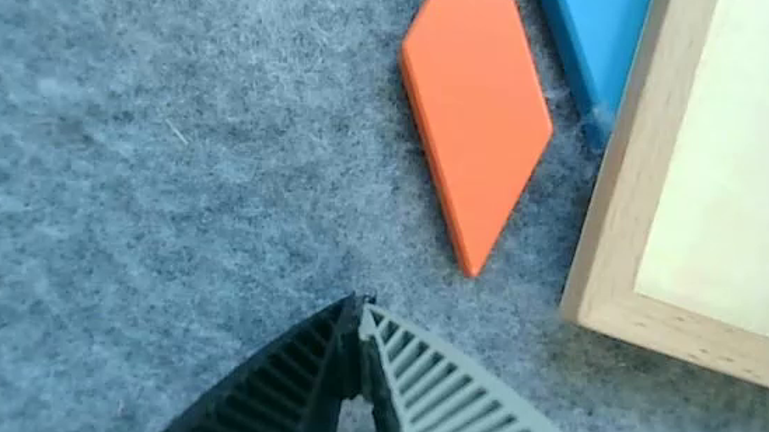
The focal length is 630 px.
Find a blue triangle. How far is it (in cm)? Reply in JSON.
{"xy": [589, 16], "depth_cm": 13.0}
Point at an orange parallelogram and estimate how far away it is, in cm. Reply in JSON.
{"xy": [476, 103], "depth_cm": 12.6}
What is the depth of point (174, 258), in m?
0.127
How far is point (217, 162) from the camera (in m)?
0.129
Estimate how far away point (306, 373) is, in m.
0.104
